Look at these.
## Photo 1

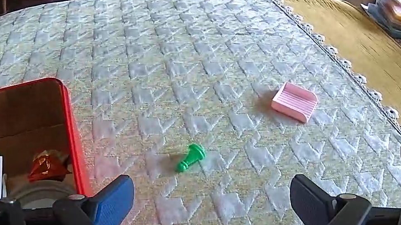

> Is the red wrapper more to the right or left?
Left
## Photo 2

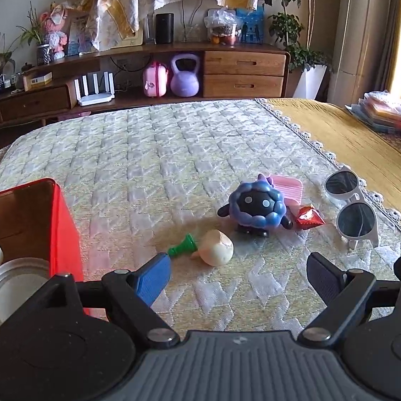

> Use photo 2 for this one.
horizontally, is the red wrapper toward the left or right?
Right
